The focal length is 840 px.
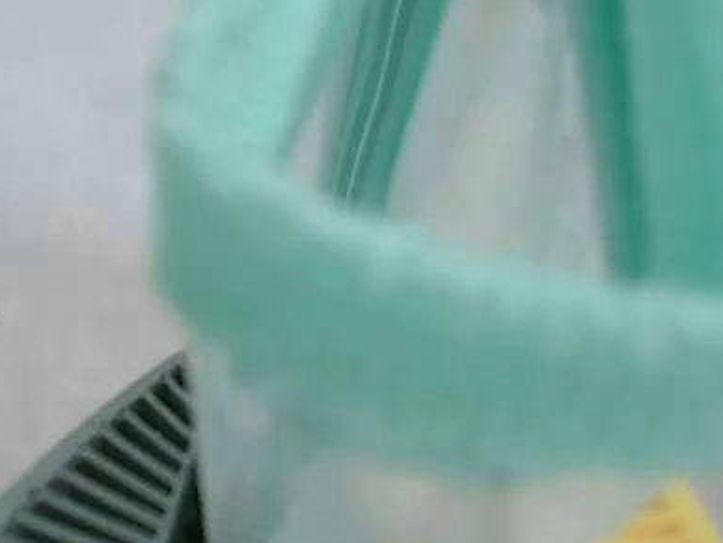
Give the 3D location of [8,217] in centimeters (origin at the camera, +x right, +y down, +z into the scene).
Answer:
(-12.0, -1.8, 28.1)

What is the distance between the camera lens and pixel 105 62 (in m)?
0.323

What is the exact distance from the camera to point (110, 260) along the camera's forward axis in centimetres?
27.6

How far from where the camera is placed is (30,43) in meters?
0.325

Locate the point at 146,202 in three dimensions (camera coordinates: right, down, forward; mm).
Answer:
(-75, -24, 289)

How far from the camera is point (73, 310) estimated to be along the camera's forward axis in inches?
10.45

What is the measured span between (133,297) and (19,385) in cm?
4.3

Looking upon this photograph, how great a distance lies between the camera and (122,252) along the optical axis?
0.278 metres

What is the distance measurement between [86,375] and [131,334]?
0.018 m

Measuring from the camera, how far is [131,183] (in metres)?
0.293

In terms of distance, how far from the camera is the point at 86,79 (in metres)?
0.317

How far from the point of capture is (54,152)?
298mm

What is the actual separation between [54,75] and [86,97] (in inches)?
0.69

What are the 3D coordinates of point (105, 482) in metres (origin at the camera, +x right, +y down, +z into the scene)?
(-0.027, 0.022, 0.091)

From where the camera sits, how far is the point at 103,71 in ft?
1.051
